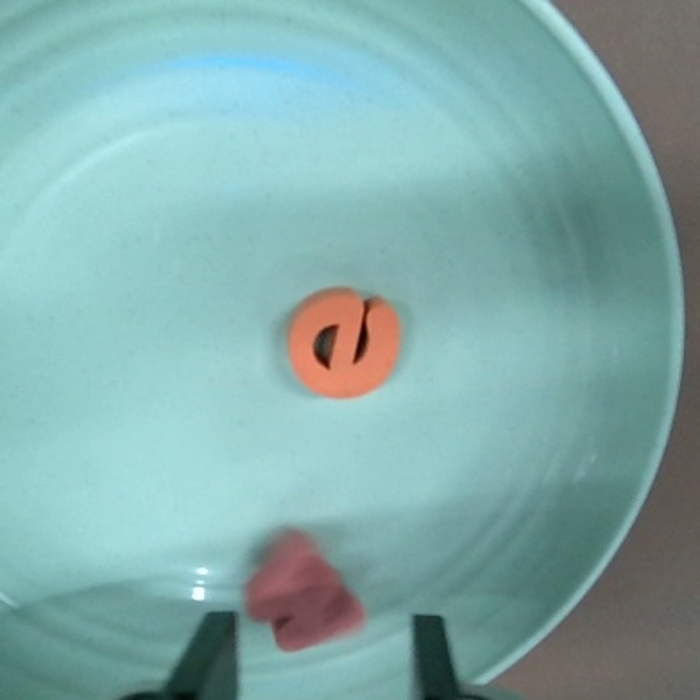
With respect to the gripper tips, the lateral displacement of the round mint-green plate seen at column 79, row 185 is 5cm left.
